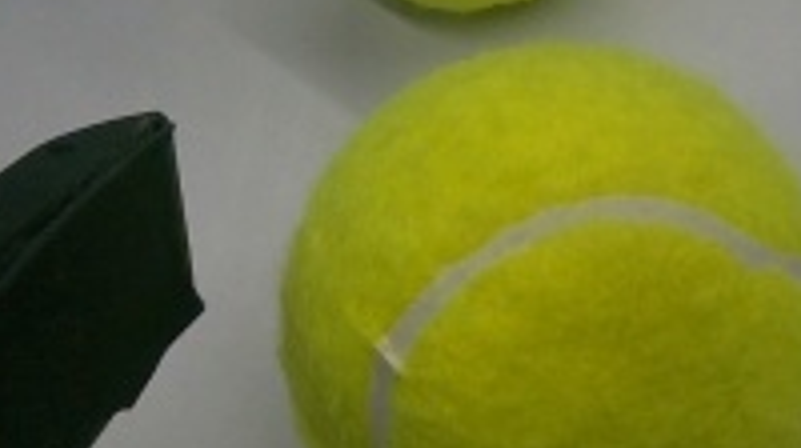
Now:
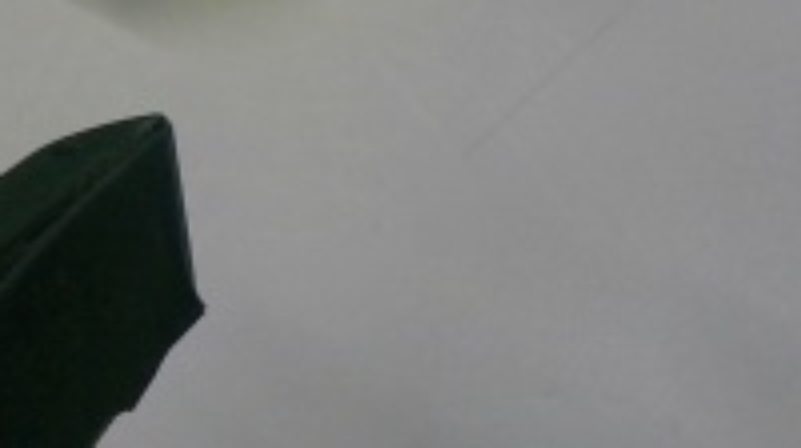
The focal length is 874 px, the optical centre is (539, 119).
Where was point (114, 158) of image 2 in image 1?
on the gripper
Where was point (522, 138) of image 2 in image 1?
out of view
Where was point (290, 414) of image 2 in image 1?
out of view
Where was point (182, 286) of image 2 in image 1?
on the gripper
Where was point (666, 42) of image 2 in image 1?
out of view
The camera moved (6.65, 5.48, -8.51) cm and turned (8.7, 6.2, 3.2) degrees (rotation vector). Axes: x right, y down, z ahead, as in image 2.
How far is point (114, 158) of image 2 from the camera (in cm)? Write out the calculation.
Match in image 1: it moves with the camera, so can't triangulate
Depth: about 7.7 cm
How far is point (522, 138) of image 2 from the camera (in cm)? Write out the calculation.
Match in image 1: out of view, so can't triangulate
Depth: about 21.9 cm
